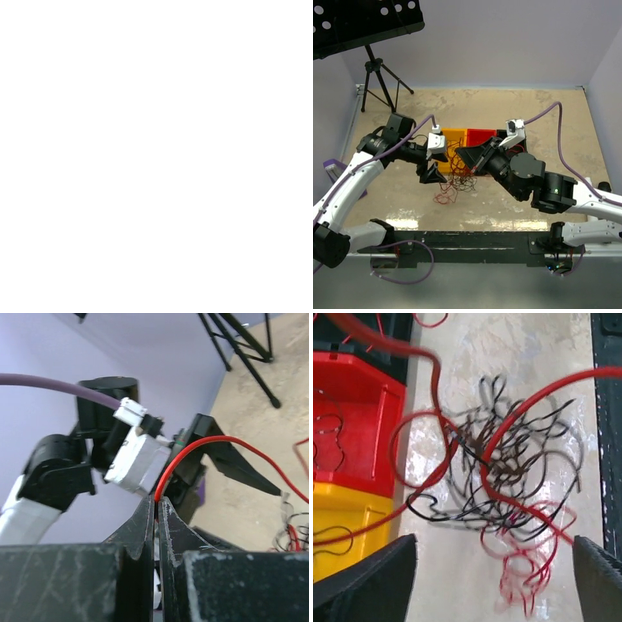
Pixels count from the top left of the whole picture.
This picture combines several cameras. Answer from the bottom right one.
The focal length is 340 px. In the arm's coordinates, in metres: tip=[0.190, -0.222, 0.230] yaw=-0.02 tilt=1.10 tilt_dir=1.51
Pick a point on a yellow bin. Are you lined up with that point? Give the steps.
Yellow bin: pixel (314, 505)
Going straight down, the gripper lands at: (485, 564)
Offset right in the picture ≈ -0.165 m
Offset up in the picture ≈ 0.053 m
Picture right, in the arm's axes = (cos(yaw), sin(yaw)) = (cos(-0.02), sin(-0.02)) = (1.000, -0.020)
Picture up, in the arm's axes = (-sin(yaw), cos(yaw)) = (0.020, 1.000)
Move = offset right × picture right + offset up × picture up = -0.165 × (1.000, -0.020) + 0.053 × (0.020, 1.000) = (-0.164, 0.056) m
New position = tip + move = (0.190, -0.222) + (-0.164, 0.056) = (0.026, -0.166) m
Length of the move = √((-0.164)² + 0.056²) = 0.173 m
Lined up (within 0.02 m)? 0.173 ≥ 0.02, so no
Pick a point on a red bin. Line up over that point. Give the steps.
Red bin: pixel (357, 462)
Going straight down, the gripper lands at: (485, 564)
Offset right in the picture ≈ -0.137 m
Offset up in the picture ≈ 0.106 m
Picture right, in the arm's axes = (cos(yaw), sin(yaw)) = (cos(-0.02), sin(-0.02)) = (1.000, -0.020)
Picture up, in the arm's axes = (-sin(yaw), cos(yaw)) = (0.020, 1.000)
Move = offset right × picture right + offset up × picture up = -0.137 × (1.000, -0.020) + 0.106 × (0.020, 1.000) = (-0.135, 0.109) m
New position = tip + move = (0.190, -0.222) + (-0.135, 0.109) = (0.055, -0.113) m
Length of the move = √((-0.135)² + 0.109²) = 0.174 m
Lined up to begin with (within 0.02 m)? 0.174 ≥ 0.02, so no
